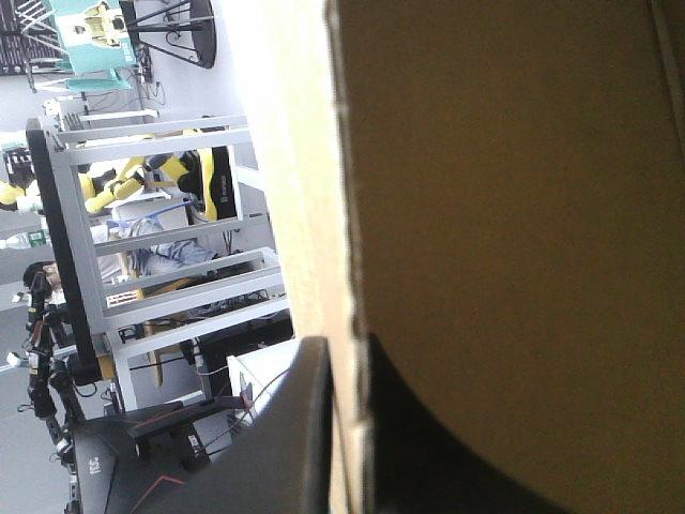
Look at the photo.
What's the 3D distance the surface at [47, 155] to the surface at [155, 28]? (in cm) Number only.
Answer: 171
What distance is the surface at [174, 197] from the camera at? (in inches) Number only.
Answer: 139
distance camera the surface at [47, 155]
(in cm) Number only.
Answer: 166
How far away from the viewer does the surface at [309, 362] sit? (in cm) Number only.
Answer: 10
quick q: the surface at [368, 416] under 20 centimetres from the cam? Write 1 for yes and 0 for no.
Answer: 1
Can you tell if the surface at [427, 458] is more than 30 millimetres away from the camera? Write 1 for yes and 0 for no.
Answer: 1
